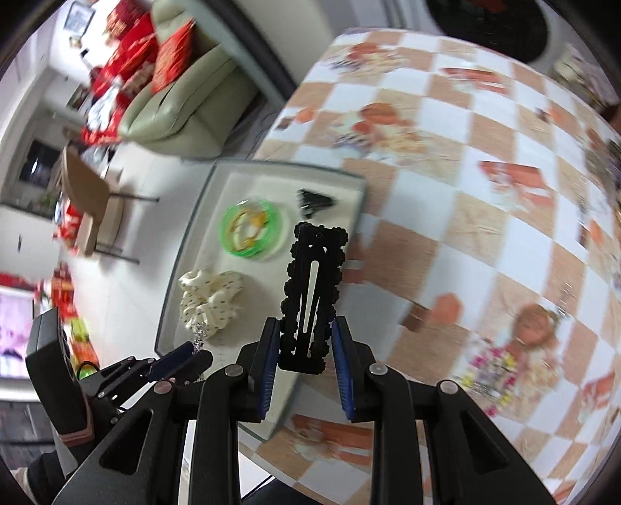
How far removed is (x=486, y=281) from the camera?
0.183 meters

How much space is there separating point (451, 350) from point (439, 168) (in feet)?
0.626

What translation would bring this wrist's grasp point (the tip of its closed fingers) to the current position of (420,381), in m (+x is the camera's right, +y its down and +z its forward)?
(0.112, 0.077, 0.064)

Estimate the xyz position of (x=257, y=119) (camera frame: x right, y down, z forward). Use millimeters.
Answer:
(-263, -808, 1136)

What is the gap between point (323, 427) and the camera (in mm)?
221

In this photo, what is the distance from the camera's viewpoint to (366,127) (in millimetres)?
259

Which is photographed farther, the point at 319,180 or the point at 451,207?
the point at 319,180

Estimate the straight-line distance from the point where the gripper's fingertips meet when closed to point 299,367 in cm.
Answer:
2.1

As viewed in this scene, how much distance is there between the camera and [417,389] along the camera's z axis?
0.222 ft

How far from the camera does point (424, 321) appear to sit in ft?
0.668

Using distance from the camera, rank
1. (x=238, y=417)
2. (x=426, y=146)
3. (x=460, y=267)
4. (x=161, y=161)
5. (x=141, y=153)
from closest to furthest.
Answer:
1. (x=238, y=417)
2. (x=460, y=267)
3. (x=426, y=146)
4. (x=161, y=161)
5. (x=141, y=153)

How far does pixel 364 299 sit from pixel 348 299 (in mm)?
17

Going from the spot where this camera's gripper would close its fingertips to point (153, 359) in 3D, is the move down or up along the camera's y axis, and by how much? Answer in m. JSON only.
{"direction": "down", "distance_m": 0.051}

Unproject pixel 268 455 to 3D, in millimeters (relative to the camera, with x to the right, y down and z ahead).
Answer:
(-46, 242, 231)

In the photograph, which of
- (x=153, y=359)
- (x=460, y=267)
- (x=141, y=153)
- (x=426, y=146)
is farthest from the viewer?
(x=141, y=153)

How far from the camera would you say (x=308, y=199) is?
0.801 ft

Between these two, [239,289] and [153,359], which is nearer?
[153,359]

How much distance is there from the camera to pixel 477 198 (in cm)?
19.6

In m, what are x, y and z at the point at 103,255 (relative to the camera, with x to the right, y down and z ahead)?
(-1.300, -0.064, 1.143)

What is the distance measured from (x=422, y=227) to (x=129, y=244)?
1.958 metres

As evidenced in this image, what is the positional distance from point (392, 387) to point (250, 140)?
1.303 m

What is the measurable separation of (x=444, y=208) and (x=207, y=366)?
27.9 centimetres

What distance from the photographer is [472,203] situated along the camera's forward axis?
0.198 meters

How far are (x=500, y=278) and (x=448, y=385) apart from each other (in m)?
0.188

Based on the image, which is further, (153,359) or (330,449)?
(330,449)

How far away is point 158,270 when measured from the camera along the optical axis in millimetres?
1269

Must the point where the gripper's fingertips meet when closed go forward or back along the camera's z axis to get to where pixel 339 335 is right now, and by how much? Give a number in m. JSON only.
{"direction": "back", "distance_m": 0.028}
